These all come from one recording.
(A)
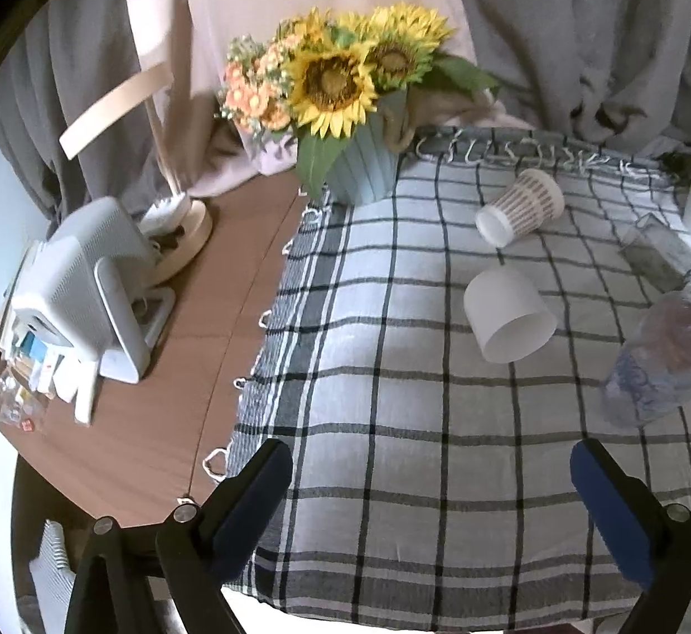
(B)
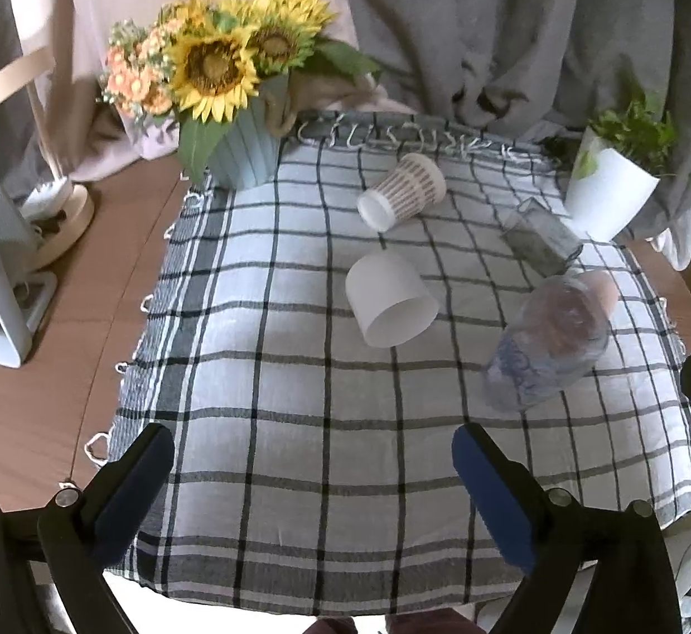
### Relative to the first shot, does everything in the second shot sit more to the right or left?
left

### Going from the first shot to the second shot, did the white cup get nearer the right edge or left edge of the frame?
left edge

